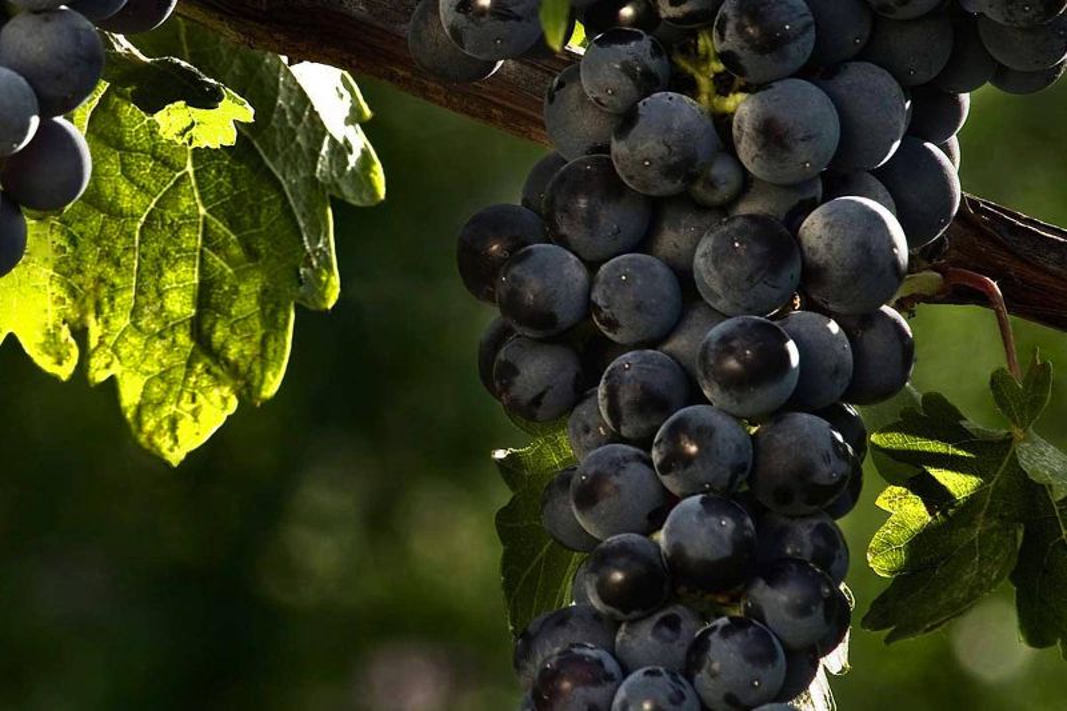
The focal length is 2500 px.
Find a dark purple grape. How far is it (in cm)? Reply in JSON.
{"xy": [799, 464], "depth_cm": 32.1}
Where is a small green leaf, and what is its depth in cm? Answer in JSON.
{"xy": [943, 519], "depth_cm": 38.8}
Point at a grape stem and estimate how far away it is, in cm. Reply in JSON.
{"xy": [994, 303], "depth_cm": 40.0}
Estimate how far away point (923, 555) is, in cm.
38.6
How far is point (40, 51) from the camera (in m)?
0.33
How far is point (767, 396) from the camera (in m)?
0.32
